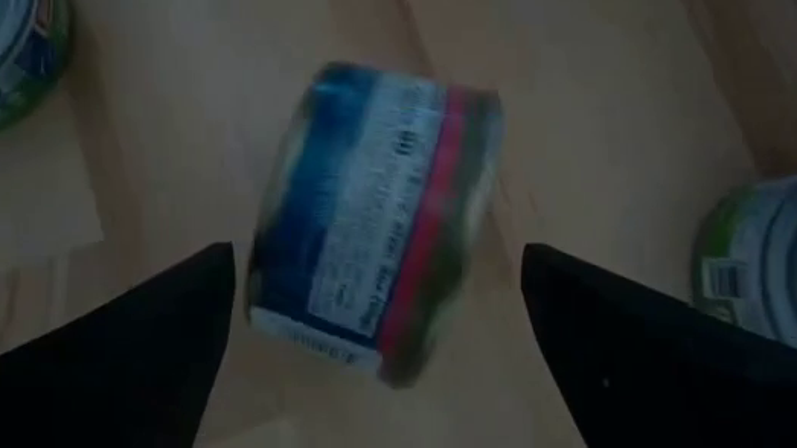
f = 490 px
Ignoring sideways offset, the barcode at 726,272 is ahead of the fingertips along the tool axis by 4.7cm.
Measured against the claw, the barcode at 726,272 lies right.
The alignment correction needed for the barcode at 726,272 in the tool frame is 12.2cm right and 3.2cm down.
